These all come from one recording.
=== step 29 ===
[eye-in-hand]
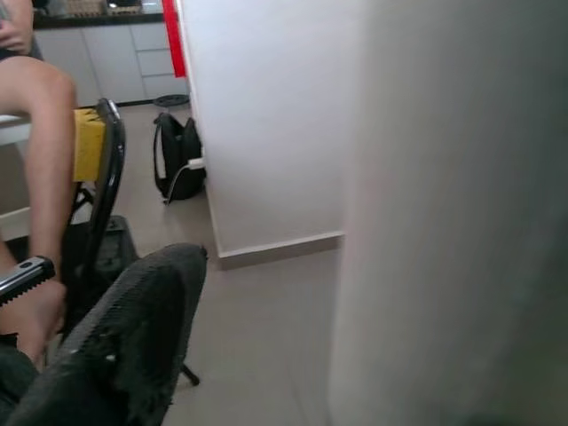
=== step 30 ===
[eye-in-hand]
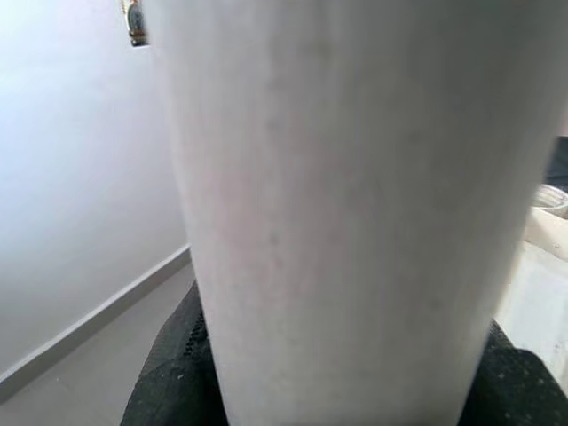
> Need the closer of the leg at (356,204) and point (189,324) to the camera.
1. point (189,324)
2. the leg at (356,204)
2
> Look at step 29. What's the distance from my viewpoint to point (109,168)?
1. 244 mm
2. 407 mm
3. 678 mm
3
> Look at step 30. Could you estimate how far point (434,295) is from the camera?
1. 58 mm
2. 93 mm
1
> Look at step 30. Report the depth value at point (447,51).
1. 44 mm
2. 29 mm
1
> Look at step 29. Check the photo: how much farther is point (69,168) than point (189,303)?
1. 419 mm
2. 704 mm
2
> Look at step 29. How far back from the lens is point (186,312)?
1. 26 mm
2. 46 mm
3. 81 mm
3
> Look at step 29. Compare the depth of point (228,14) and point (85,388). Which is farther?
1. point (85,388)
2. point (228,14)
2
